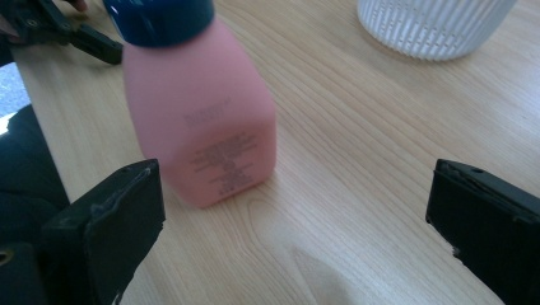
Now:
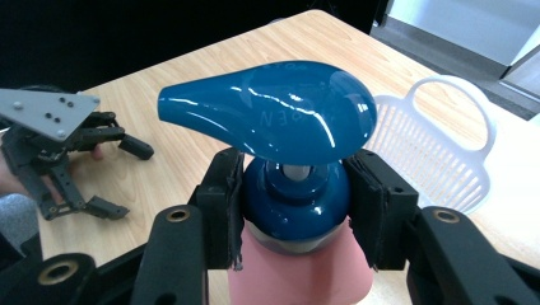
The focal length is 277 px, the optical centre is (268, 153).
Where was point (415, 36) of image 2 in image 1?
out of view
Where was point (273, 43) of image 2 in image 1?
out of view
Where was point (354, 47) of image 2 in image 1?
out of view
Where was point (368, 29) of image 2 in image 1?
out of view
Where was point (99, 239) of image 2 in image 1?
[96, 84]
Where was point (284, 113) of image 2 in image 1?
moved
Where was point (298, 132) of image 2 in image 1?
out of view
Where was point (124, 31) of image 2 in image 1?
out of view
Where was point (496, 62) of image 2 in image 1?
out of view
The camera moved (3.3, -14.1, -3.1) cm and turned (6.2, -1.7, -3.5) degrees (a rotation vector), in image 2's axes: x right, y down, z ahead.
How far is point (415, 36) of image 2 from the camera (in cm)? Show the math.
Match in image 1: out of view, so can't triangulate
Depth ≈ 162.6 cm
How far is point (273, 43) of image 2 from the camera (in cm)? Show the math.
Match in image 1: out of view, so can't triangulate
Depth ≈ 53.6 cm
